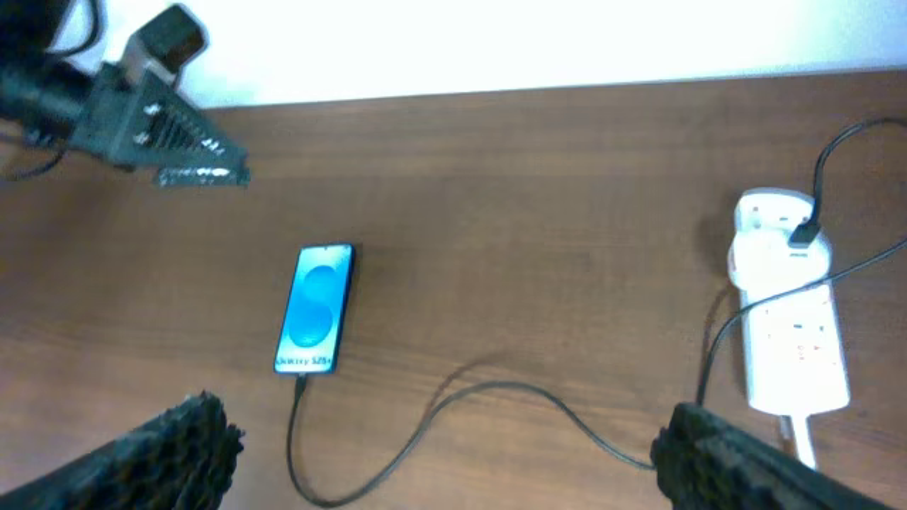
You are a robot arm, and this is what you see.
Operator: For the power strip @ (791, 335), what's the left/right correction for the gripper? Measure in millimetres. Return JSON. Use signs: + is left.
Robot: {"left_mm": -283}
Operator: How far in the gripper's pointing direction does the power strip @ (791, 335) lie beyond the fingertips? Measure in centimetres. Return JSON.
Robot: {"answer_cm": 24.7}
